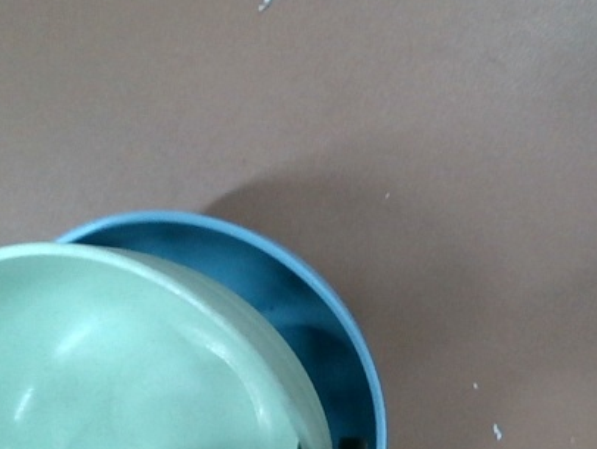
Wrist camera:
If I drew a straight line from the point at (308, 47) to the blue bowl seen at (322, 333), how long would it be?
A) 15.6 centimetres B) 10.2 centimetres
B)

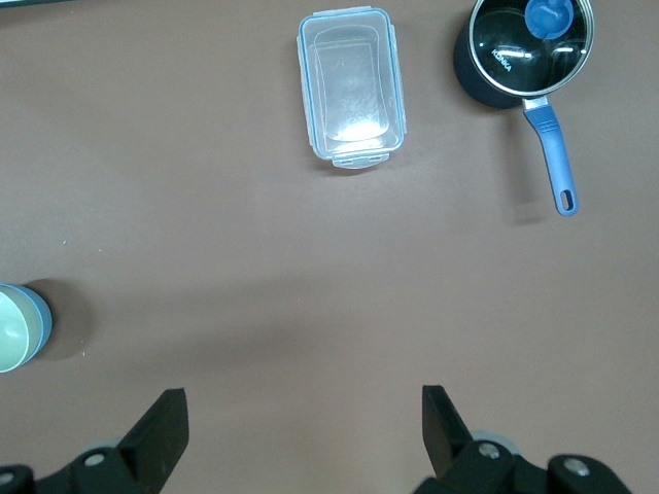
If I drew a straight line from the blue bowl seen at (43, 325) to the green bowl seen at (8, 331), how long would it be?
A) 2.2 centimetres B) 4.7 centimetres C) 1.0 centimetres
B)

